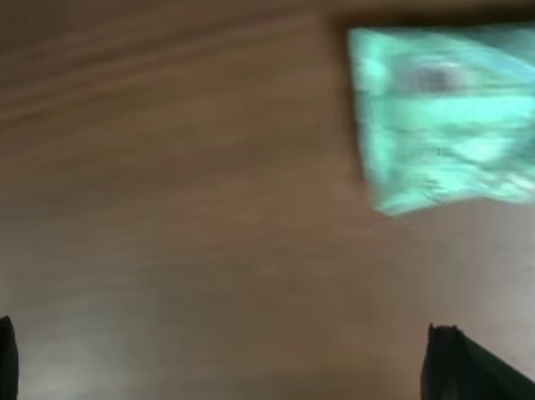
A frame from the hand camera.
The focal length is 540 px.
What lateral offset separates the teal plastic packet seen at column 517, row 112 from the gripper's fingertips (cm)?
12.5 centimeters right
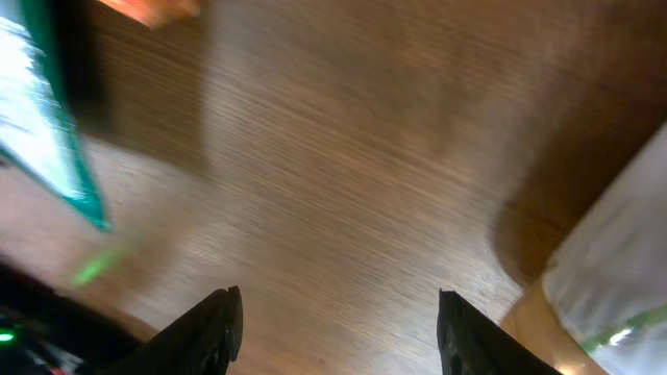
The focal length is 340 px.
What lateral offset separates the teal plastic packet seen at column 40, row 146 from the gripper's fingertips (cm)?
10.9 centimeters left
